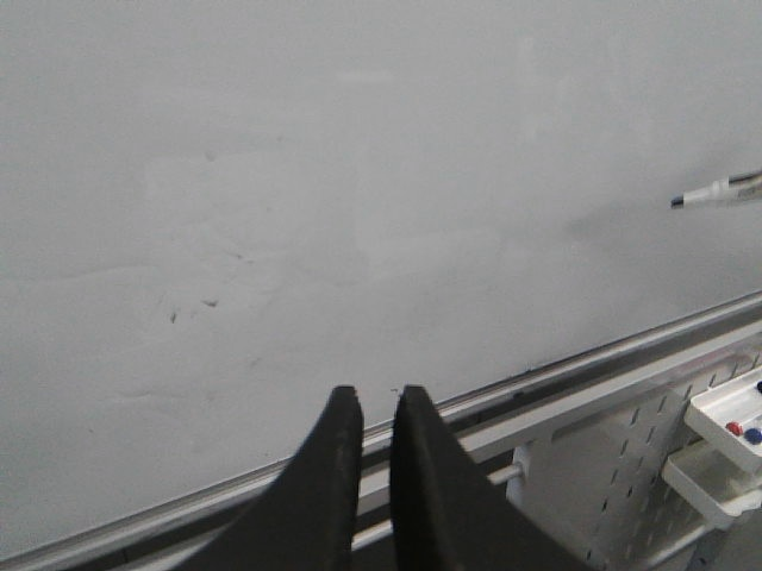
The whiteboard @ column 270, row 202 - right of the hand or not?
nope
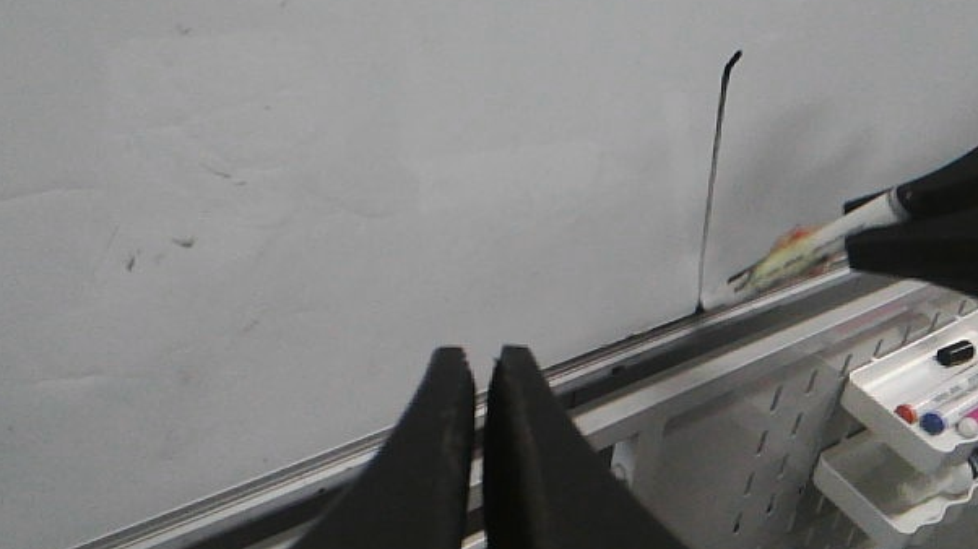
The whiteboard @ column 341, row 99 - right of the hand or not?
nope
